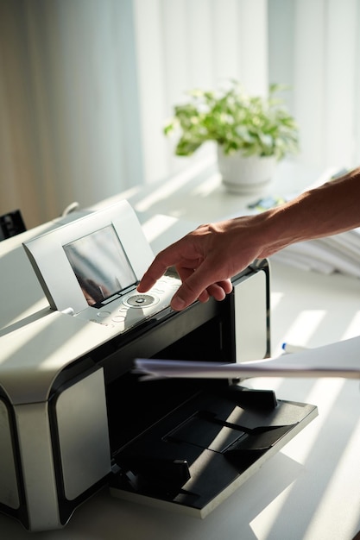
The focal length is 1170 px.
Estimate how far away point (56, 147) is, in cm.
282.5
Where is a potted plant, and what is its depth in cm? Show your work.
Location: (236, 132)
Edges: (174, 109), (293, 153)
Apparent span = √((293 - 174)² + (153 - 109)²) = 127 px
Real span ≈ 22.8 cm
Distance = focal length × real span / apparent span = 1170 × 22.8 / 127 = 210.0 cm
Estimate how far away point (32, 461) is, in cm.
128.5
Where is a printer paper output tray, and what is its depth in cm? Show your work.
Location: (205, 446)
Edges: (110, 491), (314, 406)
Apparent span = √((314 - 110)² + (491 - 406)²) = 221 px
Real span ≈ 26.1 cm
Distance = focal length × real span / apparent span = 1170 × 26.1 / 221 = 138.2 cm
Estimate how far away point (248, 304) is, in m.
1.519
